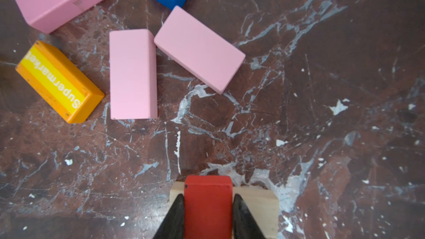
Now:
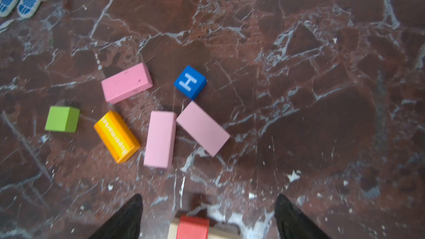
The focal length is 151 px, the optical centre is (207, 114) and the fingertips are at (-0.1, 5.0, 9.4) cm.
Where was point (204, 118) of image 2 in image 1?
[201, 31]
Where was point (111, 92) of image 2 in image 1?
[33, 10]
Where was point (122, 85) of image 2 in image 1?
out of view
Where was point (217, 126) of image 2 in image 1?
[222, 43]
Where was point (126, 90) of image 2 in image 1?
[59, 0]
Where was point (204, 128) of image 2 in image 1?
[202, 48]
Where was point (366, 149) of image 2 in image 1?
out of view
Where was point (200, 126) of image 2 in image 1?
[196, 46]
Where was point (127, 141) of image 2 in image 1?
[78, 87]
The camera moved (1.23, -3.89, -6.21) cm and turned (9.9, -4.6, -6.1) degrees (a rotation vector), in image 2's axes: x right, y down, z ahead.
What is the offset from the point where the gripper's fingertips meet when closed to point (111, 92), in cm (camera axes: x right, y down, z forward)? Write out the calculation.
Same point in image 1: (33, 10)
Lens distortion: small
With the camera's turn undone = (33, 10) rotated by (-9.9, 4.6, 6.1) degrees = (82, 37)
Shift in y = 37 - 92 = -55 px
Pixels from centre = 37 - 114 = -77 px
Depth = (focal length * move down - pixels from centre * move ahead) / shift = (151 * (-3.89) - (-77) * (-6.21)) / (-55) = (-587.39 - 478.17) / (-55) = -1065.56 / (-55) = 19.4 cm
Right of the camera = (x - centre x) * depth / focal length = (111 - 207) * 19.4 / 151 = -12.3 cm
Down from the camera = (y - centre y) * depth / focal length = (92 - 114) * 19.4 / 151 = -2.8 cm
From the fingertips = (right, down, depth) - fingertips = (-12.3, -2.8, 19.4) - (-0.1, 5.0, 9.4) = (-12.2, -7.8, 10.0) cm
Between the fingers? no
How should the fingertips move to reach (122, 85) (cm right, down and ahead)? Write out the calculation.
Same point in image 1: out of view, so can't triangulate
Depth by eye ≈ 19.6 cm
Right of the camera ≈ -11.0 cm
Down from the camera ≈ -3.6 cm
From the fingertips = (right, down, depth) - fingertips = (-11.0, -3.6, 19.6) - (-0.1, 5.0, 9.4) = (-10.9, -8.6, 10.2) cm
Between the fingers? no
